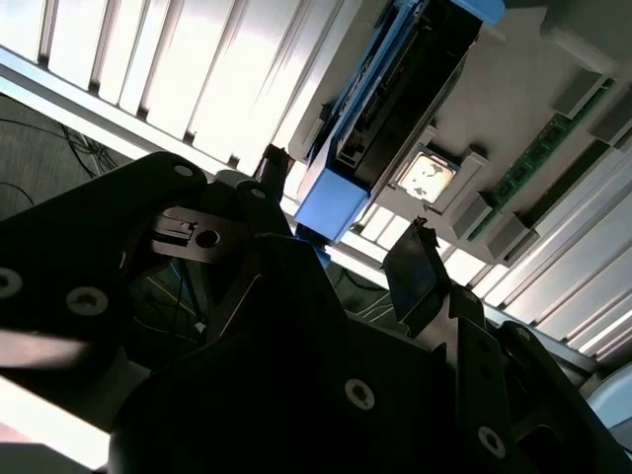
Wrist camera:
Q: Measure the straight-line distance from the spot at pixel x=352, y=219 to the spot at pixel x=375, y=305.
A: 51.7 inches B: 84.6 inches
A: A
Q: how far between the spot at pixel x=63, y=131 and the spot at pixel x=370, y=19
A: 167.1 inches B: 308.6 inches C: 90.5 inches D: 49.0 inches
A: D
Q: I want to know how far the spot at pixel x=370, y=19 is from the camera.
A: 21.4 inches B: 10.0 inches
A: B
Q: From the camera's point of view, is the spot at pixel x=418, y=266 or the spot at pixel x=29, y=124 farther away?
A: the spot at pixel x=29, y=124 B: the spot at pixel x=418, y=266
A: A
Q: Quick one: depth of the spot at pixel x=375, y=305?
A: 94.7 inches B: 56.2 inches C: 159.6 inches D: 33.3 inches
A: B
Q: Which lies at the greater depth: the spot at pixel x=324, y=178 or the spot at pixel x=63, y=131?
A: the spot at pixel x=63, y=131 B: the spot at pixel x=324, y=178
A: A
Q: Please report the distance between the lens and the spot at pixel x=352, y=219.
A: 10.4 inches B: 3.7 inches C: 6.2 inches D: 17.4 inches
A: C
Q: Determine the distance from the spot at pixel x=324, y=178 to the spot at pixel x=29, y=124.
A: 29.4 inches B: 95.8 inches C: 53.1 inches D: 172.8 inches
A: C
